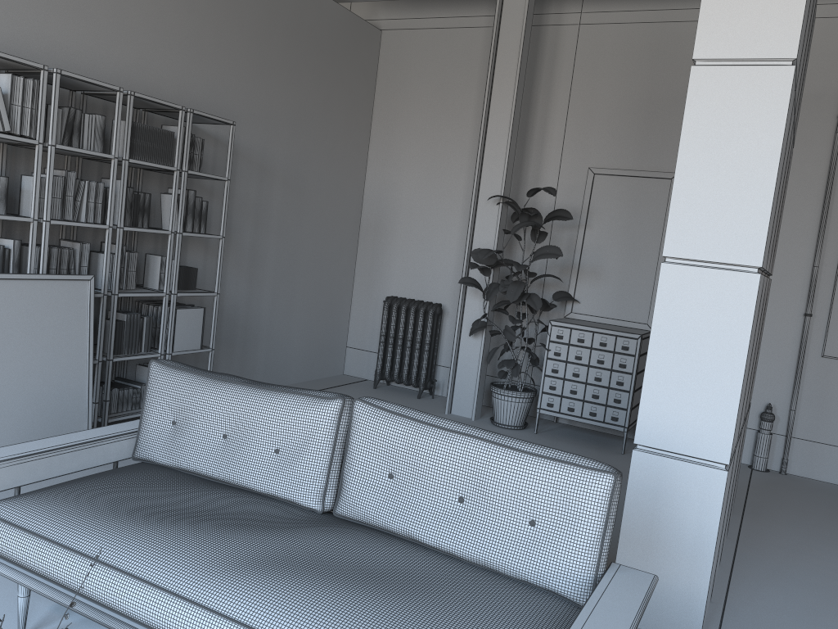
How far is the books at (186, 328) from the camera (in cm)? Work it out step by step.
Edge pixels: (190, 305), (187, 350)
Physical size ≈ 32.6 cm
Size in the image = √((190 − 187)² + (350 − 305)²) = 45 px
Focal length ≈ 730 px
Depth = focal length × physical size / size in the image = 730 × 32.6 / 45 = 528.8 cm
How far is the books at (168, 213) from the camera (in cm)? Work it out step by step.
Edge pixels: (168, 192), (168, 230)
Physical size ≈ 26.3 cm
Size in the image = 230 − 192 = 38 px
Depth = focal length × physical size / size in the image = 730 × 26.3 / 38 = 505.2 cm
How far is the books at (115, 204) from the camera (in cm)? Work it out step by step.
Edge pixels: (116, 178), (116, 225)
Physical size ≈ 30.4 cm
Size in the image = 225 − 178 = 47 px
Depth = focal length × physical size / size in the image = 730 × 30.4 / 47 = 472.2 cm
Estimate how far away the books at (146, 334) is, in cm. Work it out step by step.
Edge pixels: (146, 316), (146, 352)
Physical size ≈ 25.0 cm
Size in the image = 352 − 316 = 36 px
Depth = focal length × physical size / size in the image = 730 × 25.0 / 36 = 506.9 cm
